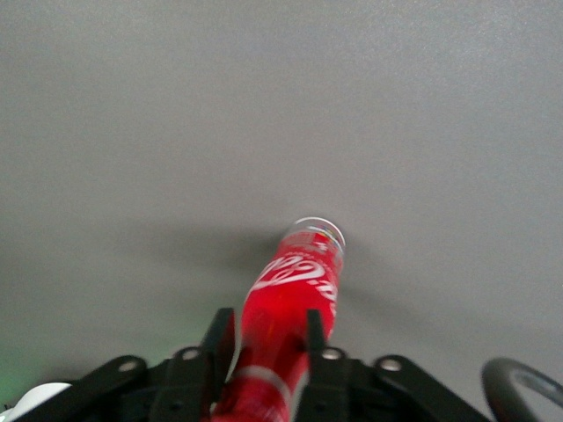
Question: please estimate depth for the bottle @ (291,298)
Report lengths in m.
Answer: 0.153

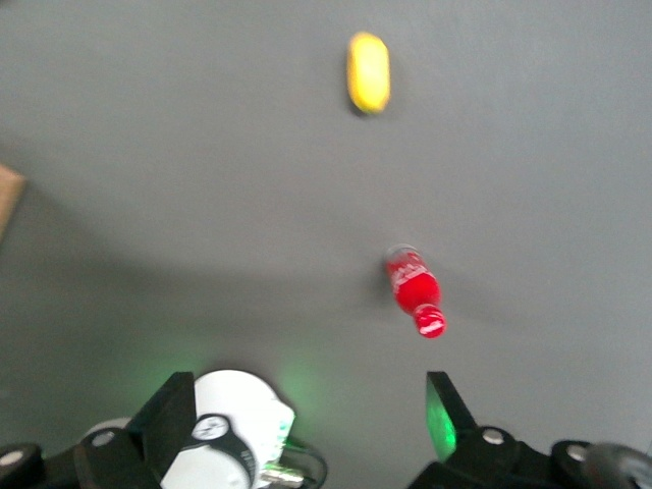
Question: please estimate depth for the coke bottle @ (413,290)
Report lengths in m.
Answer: 0.413

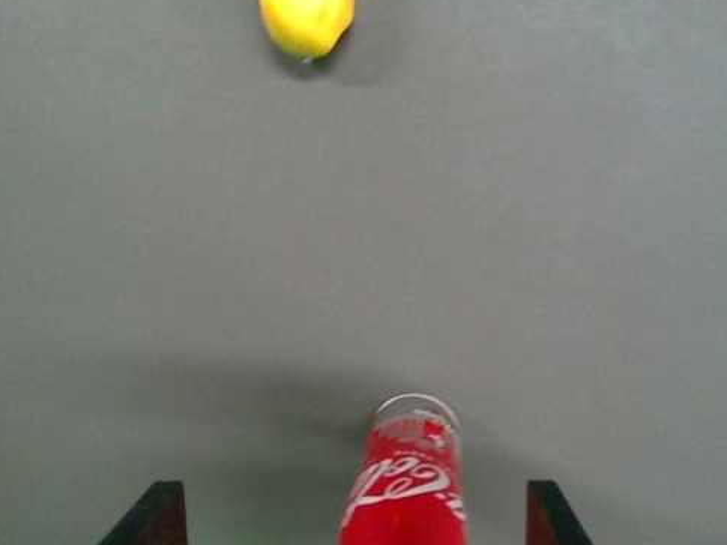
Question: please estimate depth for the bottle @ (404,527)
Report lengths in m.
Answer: 0.188

